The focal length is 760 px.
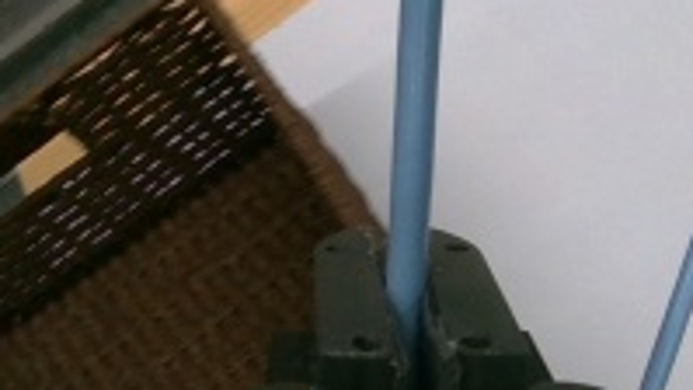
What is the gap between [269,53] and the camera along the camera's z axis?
45.2cm

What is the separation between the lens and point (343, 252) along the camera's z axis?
11.0 centimetres

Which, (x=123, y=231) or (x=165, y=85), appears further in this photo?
(x=123, y=231)

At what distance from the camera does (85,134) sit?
1.178 feet

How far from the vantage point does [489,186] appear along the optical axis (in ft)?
1.22

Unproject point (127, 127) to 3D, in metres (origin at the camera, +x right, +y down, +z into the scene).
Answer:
(-0.108, -0.033, 0.369)

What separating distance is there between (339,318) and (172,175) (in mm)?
336

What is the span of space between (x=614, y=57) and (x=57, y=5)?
1280 millimetres

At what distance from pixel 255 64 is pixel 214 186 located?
13.1cm

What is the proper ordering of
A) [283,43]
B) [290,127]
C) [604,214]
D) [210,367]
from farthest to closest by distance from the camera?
[283,43] > [210,367] > [604,214] > [290,127]

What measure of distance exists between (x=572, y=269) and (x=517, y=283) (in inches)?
0.99

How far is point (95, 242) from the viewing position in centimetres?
41.5

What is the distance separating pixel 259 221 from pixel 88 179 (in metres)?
0.09

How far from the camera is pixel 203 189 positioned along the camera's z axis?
0.42m

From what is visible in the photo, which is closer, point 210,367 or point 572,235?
point 572,235

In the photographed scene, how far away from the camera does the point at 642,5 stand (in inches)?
15.16

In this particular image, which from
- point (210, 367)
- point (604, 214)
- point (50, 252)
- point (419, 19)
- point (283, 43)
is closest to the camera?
point (419, 19)

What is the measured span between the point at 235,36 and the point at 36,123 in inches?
4.14

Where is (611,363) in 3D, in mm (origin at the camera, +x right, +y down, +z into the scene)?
(112, 72, 320)

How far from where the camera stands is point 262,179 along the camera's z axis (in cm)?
41.4

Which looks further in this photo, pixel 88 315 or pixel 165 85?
pixel 88 315

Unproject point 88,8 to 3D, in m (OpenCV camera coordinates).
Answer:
(-0.494, -0.355, 1.451)

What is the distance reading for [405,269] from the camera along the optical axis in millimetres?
92
